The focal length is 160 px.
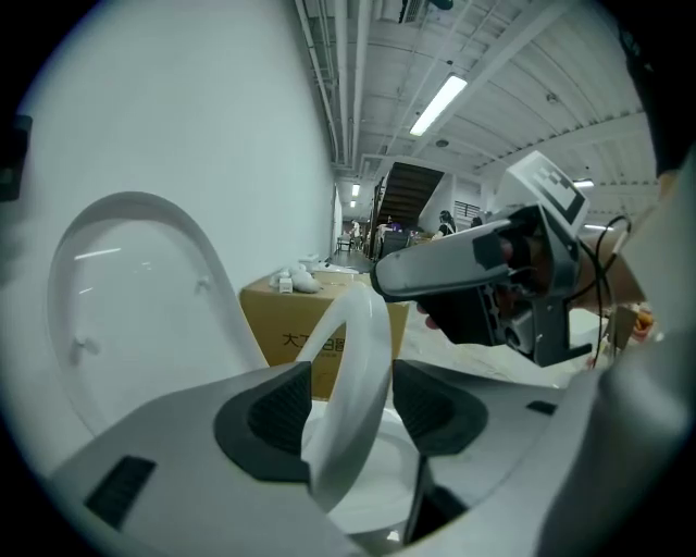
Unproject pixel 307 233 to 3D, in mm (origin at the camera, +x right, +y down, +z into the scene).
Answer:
(-557, -577, 1967)

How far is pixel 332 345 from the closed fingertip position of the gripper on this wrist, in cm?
71.5

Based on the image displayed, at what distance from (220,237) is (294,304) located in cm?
42.6

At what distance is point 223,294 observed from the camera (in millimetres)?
331

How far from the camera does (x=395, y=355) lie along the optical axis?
0.811m

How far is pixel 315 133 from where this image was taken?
5.370ft

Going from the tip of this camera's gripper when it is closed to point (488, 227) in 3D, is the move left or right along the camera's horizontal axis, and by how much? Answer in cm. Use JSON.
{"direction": "right", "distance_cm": 7.2}

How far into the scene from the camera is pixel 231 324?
1.128ft

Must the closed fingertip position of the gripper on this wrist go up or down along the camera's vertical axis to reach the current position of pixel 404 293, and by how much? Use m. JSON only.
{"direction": "up", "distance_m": 0.045}

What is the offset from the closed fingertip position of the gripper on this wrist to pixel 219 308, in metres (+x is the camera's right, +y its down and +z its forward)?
(-0.322, 0.016, 0.213)

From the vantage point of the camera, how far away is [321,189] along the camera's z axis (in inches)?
99.83

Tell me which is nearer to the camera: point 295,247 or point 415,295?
point 415,295

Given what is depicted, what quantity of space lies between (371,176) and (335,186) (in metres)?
1.060

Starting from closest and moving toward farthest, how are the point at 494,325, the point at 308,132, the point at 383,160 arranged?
1. the point at 494,325
2. the point at 308,132
3. the point at 383,160

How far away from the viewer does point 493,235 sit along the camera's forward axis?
0.074 metres

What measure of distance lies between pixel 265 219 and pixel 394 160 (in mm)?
3391

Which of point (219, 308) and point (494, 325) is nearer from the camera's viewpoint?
point (494, 325)

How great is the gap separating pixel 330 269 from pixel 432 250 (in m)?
2.183

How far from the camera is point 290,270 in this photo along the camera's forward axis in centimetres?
101.4

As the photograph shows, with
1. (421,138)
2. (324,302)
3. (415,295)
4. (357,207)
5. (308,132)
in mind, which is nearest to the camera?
(415,295)

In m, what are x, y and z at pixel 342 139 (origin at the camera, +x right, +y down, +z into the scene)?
(-0.171, -2.445, 2.347)

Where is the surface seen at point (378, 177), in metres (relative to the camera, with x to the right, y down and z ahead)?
(0.777, -2.909, 4.211)

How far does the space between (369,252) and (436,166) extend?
10.464 feet

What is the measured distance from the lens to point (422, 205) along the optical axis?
173.74 inches

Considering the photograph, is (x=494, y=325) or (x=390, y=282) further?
(x=494, y=325)

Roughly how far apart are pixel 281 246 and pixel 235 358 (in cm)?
101.5

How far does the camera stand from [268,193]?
879 mm
